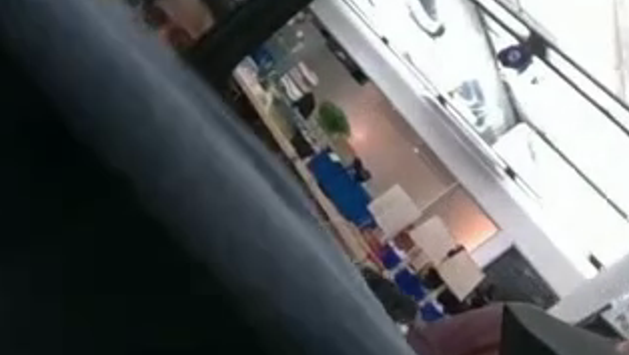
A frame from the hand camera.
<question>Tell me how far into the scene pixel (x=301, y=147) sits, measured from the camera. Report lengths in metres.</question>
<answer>about 4.30 metres</answer>
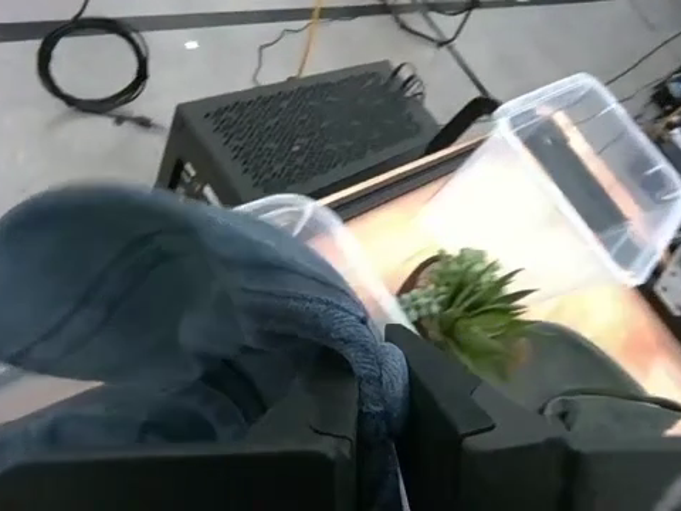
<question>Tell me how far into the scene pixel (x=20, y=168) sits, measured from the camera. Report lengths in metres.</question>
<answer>about 1.17 metres</answer>
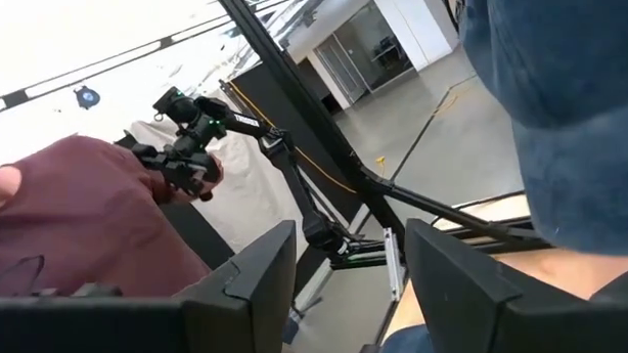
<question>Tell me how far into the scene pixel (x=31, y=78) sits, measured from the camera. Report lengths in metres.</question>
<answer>about 2.27 metres</answer>
